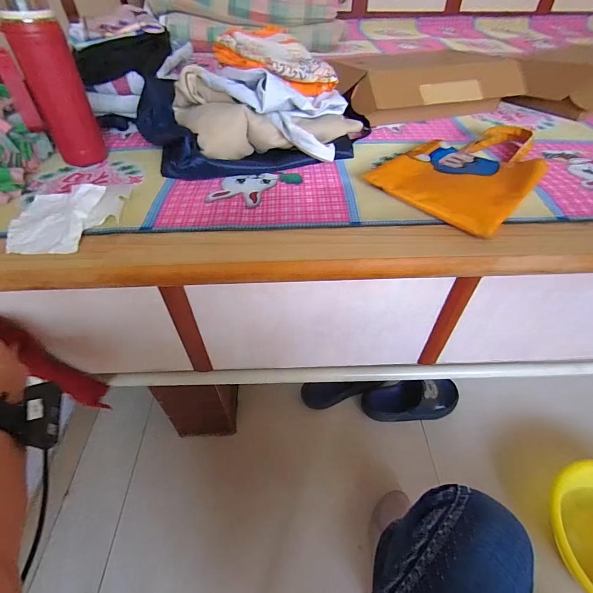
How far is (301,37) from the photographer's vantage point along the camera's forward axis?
4.232 ft

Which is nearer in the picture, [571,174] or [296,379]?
[571,174]

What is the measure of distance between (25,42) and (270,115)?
1.238 ft

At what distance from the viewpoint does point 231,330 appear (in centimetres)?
55.0

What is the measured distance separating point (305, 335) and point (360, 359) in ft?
0.41

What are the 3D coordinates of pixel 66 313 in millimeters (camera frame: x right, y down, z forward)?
(-405, 29, 584)

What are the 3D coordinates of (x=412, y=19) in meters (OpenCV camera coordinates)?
(0.575, -1.366, 1.641)

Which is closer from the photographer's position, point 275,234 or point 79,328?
point 275,234

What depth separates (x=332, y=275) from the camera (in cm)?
42.5

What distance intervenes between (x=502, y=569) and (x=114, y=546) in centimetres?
80.7

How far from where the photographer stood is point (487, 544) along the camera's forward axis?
1.218 feet

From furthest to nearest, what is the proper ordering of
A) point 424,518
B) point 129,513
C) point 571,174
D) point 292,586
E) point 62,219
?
point 129,513, point 292,586, point 571,174, point 62,219, point 424,518

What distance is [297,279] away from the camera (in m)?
0.43

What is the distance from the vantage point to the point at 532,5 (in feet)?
5.53

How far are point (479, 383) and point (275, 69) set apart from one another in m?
0.96

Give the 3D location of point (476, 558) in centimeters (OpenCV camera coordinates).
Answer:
(19.8, 28.8, 36.6)

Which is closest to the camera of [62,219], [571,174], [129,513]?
[62,219]

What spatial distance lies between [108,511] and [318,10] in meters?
1.75

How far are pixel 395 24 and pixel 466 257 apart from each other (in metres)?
1.77

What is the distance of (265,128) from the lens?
551 millimetres

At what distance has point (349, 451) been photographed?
869mm

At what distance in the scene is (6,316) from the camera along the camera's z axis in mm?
521

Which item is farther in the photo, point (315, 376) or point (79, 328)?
point (315, 376)
